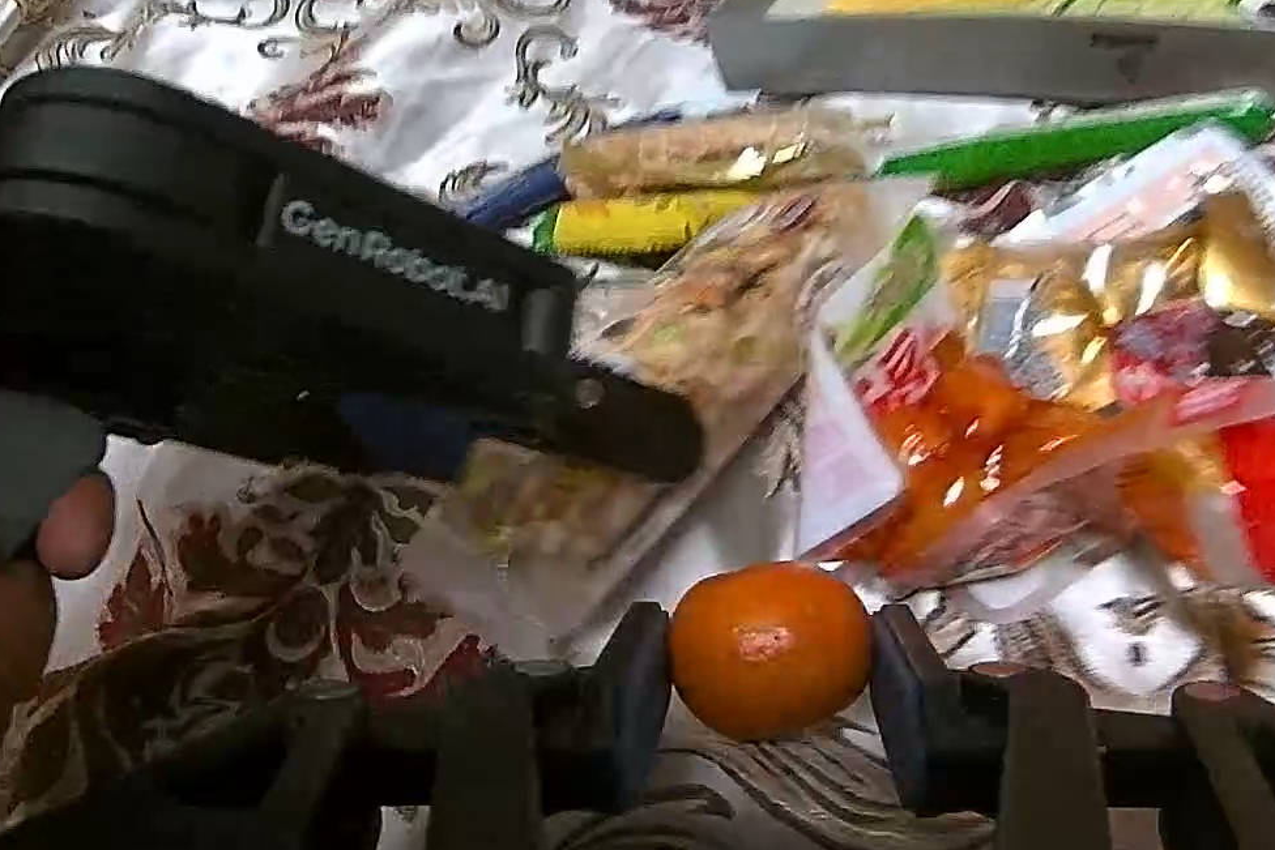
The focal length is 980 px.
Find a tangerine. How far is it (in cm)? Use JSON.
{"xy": [770, 646], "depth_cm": 12.3}
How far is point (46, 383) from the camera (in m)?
0.112
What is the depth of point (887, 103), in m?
0.378
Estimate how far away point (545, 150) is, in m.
0.402
